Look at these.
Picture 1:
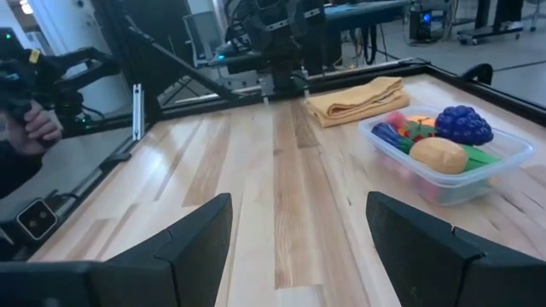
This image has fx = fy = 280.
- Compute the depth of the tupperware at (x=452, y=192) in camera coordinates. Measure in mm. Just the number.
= 290
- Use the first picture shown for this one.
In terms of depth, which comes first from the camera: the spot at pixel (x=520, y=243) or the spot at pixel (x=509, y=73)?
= spot at pixel (x=520, y=243)
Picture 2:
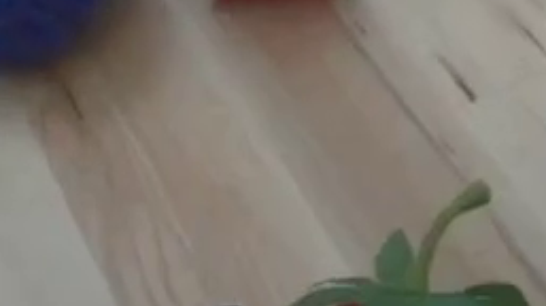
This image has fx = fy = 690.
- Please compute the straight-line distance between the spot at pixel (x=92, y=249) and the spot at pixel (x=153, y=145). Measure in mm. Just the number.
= 27
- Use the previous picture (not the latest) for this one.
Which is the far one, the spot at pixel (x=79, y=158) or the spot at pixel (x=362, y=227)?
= spot at pixel (x=79, y=158)
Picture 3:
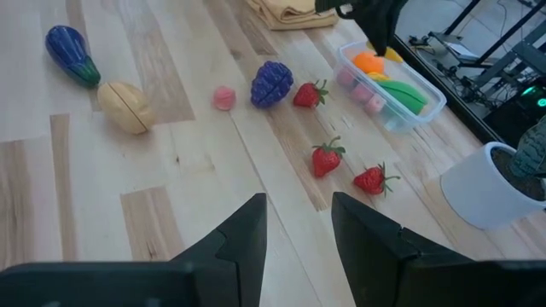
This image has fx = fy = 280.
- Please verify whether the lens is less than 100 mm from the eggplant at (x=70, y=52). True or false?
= False
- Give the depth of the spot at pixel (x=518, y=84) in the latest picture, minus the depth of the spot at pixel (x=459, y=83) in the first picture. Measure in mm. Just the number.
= 1908
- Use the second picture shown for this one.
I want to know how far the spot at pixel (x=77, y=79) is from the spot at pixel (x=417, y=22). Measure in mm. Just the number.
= 84
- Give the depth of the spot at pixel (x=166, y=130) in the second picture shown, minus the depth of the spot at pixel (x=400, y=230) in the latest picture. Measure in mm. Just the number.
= 84
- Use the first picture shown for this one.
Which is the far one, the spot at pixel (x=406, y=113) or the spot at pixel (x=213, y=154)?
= spot at pixel (x=213, y=154)
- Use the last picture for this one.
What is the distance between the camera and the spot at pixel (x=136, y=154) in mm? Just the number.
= 269
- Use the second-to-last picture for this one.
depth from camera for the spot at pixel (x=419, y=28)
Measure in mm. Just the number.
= 177
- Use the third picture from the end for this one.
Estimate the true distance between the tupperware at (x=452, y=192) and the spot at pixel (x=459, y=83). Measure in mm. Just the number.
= 402
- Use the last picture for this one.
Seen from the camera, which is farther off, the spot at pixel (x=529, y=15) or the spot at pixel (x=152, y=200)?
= spot at pixel (x=529, y=15)
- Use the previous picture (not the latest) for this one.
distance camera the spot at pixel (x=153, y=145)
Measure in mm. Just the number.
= 154
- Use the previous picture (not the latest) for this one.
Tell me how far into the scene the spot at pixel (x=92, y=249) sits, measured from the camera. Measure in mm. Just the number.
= 140
